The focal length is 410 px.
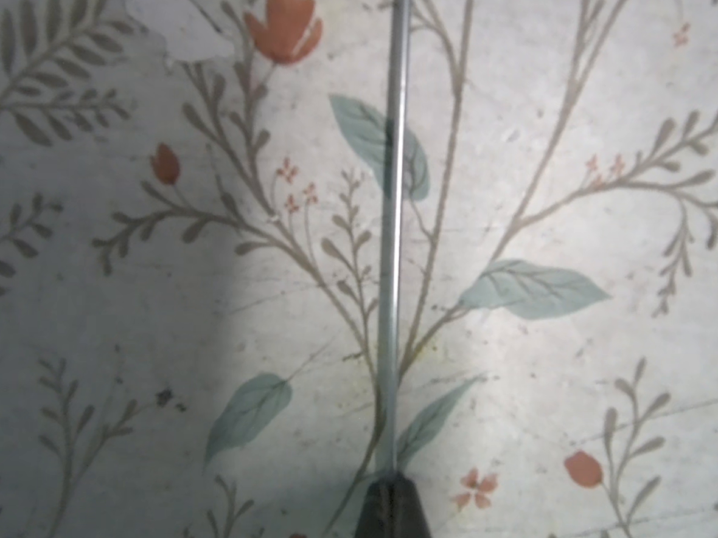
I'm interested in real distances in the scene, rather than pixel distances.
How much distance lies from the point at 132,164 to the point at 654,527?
0.468 feet

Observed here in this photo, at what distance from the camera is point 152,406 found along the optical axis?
0.307 feet

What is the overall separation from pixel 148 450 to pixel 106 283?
37 mm

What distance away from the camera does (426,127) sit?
0.08 meters

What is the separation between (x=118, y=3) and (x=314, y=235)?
51 mm

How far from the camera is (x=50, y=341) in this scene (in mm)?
91

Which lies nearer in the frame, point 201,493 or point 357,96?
point 357,96

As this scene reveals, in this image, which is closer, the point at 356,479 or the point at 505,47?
the point at 505,47

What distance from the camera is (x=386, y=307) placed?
0.283ft

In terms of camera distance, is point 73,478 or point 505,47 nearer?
point 505,47

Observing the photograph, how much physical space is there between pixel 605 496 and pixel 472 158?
0.08 m

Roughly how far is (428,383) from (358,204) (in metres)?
0.04

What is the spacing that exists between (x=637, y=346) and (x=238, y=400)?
3.51 inches

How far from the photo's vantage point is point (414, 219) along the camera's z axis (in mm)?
82

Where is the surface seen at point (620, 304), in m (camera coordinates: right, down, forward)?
(0.057, 0.007, 0.084)

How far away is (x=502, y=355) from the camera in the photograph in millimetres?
88

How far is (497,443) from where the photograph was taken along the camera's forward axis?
0.09 meters

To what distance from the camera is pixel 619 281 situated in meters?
0.08

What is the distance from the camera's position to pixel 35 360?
92 mm

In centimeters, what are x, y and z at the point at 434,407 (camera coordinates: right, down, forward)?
(1.7, 2.9, 9.1)

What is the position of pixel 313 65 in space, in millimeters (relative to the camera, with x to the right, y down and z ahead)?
(-8, -35, 77)
